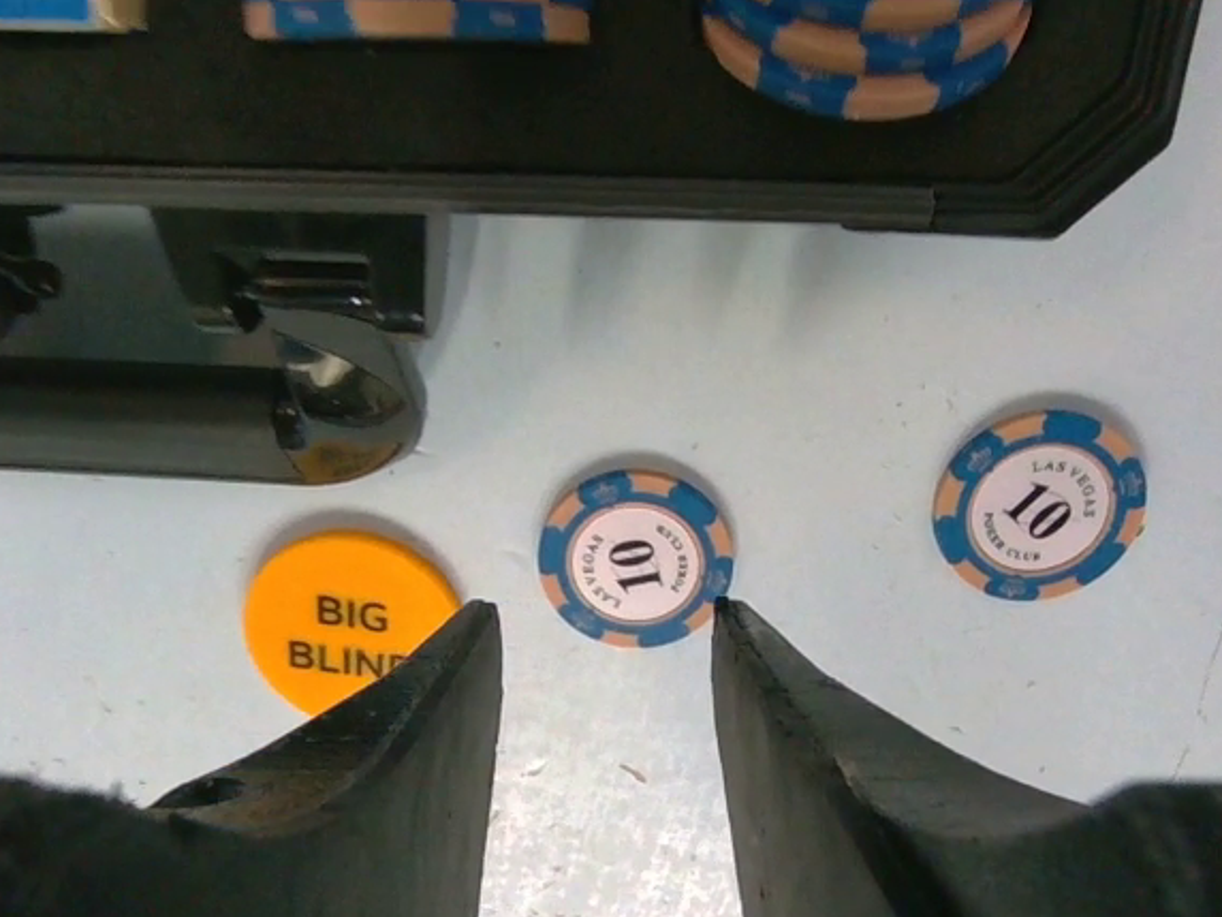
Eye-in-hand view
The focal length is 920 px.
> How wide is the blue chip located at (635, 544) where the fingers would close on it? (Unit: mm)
40 mm or so.
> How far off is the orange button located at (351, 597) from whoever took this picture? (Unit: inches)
Depth: 7.7 in.
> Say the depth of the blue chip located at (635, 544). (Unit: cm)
I'd say 18.6 cm.
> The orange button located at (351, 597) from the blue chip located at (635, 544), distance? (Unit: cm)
Just about 6.2 cm.
